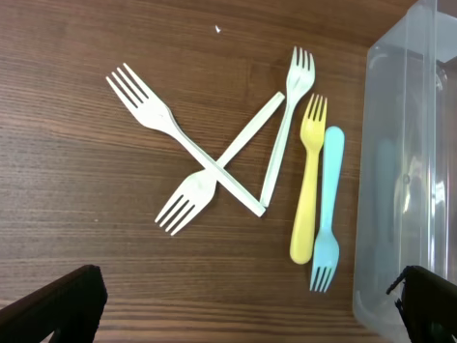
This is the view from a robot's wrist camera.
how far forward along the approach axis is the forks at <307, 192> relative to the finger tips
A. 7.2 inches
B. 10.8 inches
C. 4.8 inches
A
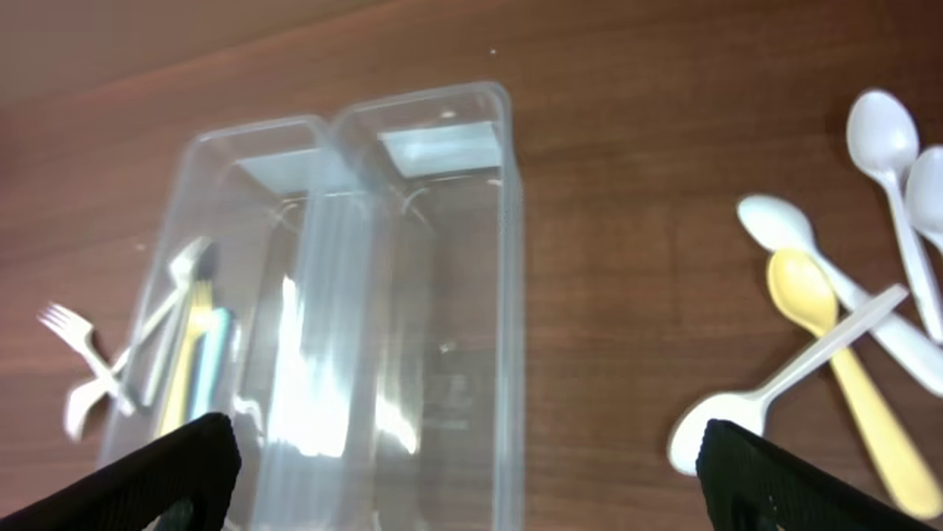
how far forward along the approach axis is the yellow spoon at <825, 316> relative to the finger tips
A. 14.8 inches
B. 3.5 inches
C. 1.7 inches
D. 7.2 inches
D
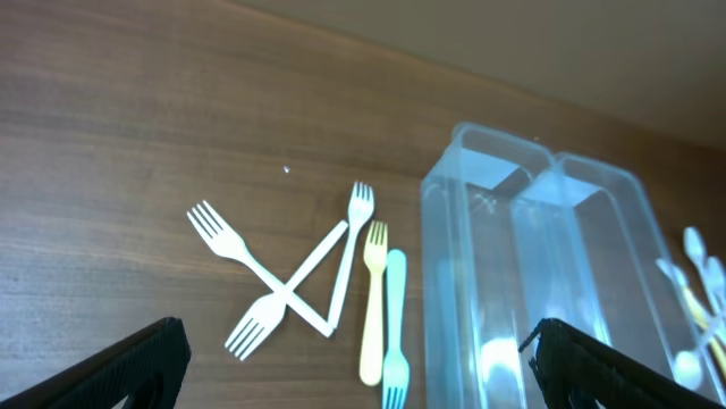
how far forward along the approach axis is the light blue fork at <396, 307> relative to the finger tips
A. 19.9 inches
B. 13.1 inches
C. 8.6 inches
C
